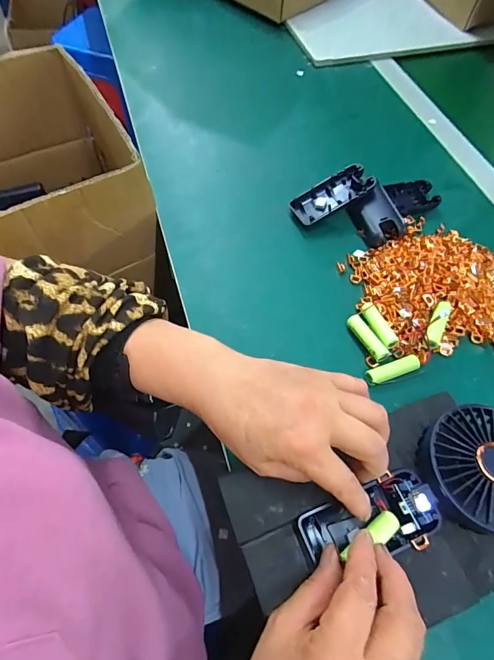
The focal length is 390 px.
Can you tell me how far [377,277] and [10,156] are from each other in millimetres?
566

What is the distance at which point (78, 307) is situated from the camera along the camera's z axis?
276mm

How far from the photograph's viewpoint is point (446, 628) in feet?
0.878

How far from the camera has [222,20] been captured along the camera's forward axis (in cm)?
69.4

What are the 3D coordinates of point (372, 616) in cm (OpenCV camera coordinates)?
(6.4, 14.7, 19.8)

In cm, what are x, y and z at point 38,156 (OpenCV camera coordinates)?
(-32.7, -27.2, 60.5)

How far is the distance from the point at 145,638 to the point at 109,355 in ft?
0.562

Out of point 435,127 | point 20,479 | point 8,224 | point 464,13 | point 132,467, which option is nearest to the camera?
point 20,479

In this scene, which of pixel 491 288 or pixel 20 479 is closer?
pixel 20 479

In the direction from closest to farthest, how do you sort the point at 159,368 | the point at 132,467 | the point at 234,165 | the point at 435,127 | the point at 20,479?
the point at 20,479, the point at 159,368, the point at 132,467, the point at 234,165, the point at 435,127

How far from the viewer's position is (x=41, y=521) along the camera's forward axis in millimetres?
185

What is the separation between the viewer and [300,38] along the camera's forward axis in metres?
0.646

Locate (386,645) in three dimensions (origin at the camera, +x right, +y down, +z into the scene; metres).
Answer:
(0.069, 0.157, 0.192)

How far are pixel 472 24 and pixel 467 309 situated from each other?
0.586 meters

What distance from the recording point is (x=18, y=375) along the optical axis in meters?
0.289

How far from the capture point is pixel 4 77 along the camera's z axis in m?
0.492

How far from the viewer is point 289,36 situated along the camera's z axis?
659 mm

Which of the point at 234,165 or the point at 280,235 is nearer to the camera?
the point at 280,235

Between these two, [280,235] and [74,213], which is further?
[280,235]

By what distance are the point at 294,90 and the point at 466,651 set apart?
667mm

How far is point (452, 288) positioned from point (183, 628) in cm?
40.3

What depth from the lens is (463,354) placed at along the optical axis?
0.370 metres

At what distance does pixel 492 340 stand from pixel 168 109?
50.4 centimetres
